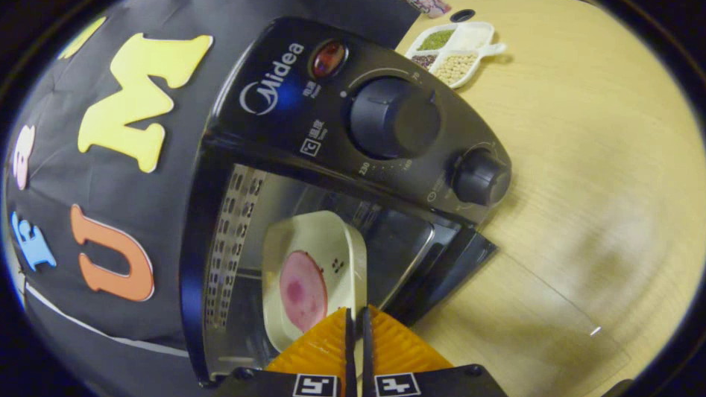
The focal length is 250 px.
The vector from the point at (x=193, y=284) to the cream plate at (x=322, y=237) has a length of 100 millimetres.
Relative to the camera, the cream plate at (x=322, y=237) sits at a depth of 174 millimetres.
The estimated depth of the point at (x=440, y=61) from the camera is 259 millimetres.
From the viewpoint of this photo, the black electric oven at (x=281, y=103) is 72 millimetres away.
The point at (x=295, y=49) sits 65 millimetres from the camera.
